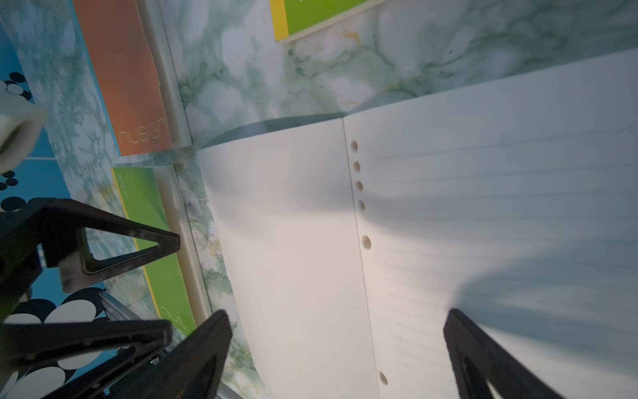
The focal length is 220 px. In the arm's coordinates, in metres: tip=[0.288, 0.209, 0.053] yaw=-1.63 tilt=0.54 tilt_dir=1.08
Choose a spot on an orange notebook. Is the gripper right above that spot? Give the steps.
Orange notebook: at (128, 86)
Going straight down, the gripper lands at: (363, 272)
Offset right in the image ≈ -0.224 m
Offset up in the image ≈ 0.112 m
Image right, in the arm's axes = (cos(yaw), sin(yaw)) = (cos(-1.63), sin(-1.63)) = (-0.059, -0.998)
Image up, in the arm's axes = (-sin(yaw), cos(yaw)) = (0.998, -0.059)
Move = offset right × image right + offset up × image up = -0.224 × (-0.059, -0.998) + 0.112 × (0.998, -0.059) = (0.125, 0.217) m
Goal = tip + move = (0.288, 0.209) + (0.125, 0.217) = (0.413, 0.426) m
Distance to move = √(0.125² + 0.217²) = 0.250 m
Lined up (within 0.02 m)? 0.250 ≥ 0.02, so no
